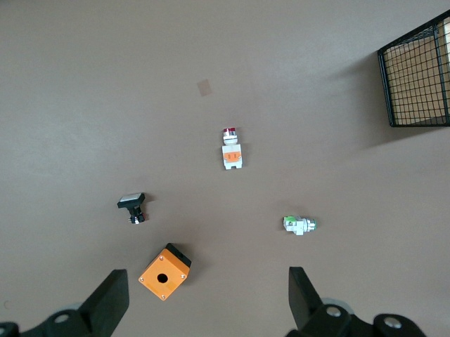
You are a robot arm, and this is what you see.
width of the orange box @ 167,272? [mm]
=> about 97 mm
